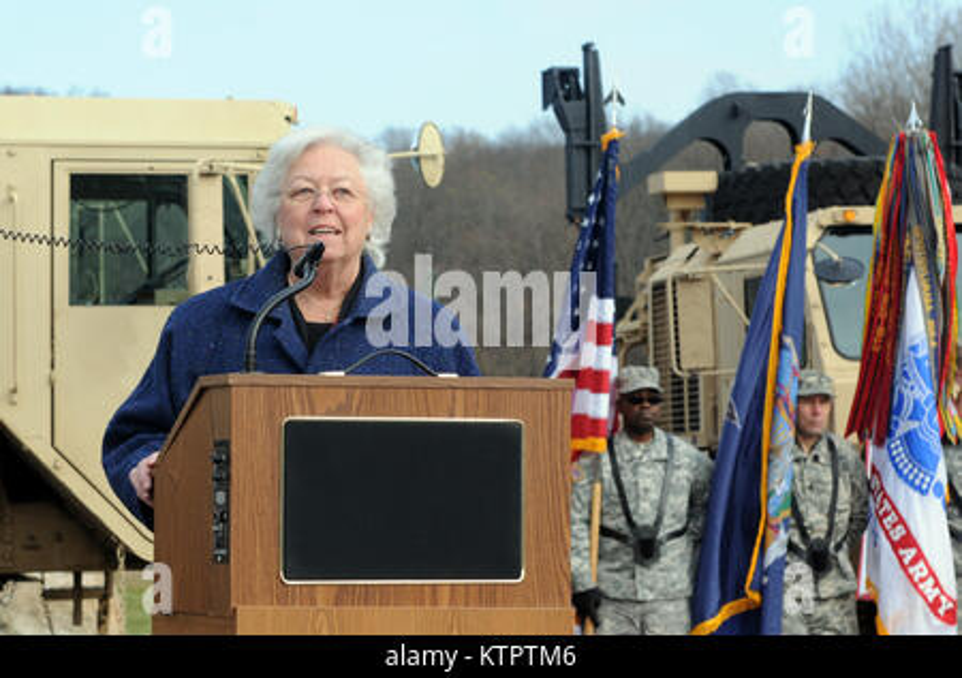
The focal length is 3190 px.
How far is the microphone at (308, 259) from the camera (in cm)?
577.0
